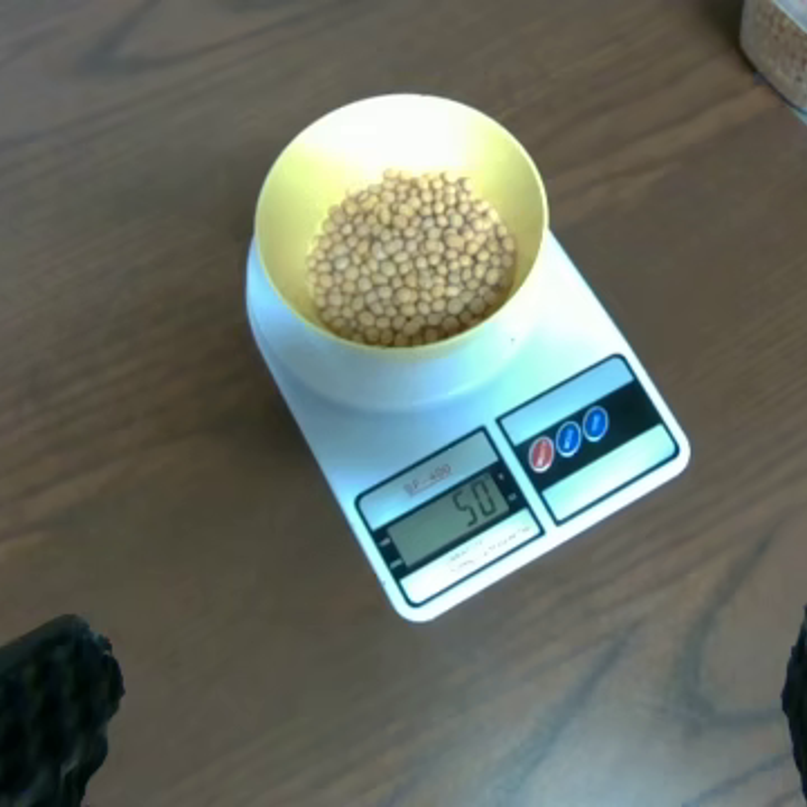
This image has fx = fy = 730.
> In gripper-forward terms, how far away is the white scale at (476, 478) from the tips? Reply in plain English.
The remaining forward travel before the fingers are even with the white scale at (476, 478) is 20.8 centimetres.
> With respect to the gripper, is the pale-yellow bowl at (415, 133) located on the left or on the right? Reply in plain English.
To line up with the pale-yellow bowl at (415, 133), the gripper must shift left.
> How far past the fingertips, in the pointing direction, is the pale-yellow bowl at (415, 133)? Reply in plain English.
Moving straight along its axis, the tool tip reaches the level of the pale-yellow bowl at (415, 133) after 27.7 centimetres.
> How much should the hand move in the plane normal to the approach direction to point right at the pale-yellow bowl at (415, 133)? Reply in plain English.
To center the pale-yellow bowl at (415, 133) on the tool axis, the gripper moves 1.7 centimetres to the left and 3.8 centimetres up.
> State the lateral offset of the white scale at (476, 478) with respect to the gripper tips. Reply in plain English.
To line the gripper up with the white scale at (476, 478), it needs to move 1.0 centimetres to the right.
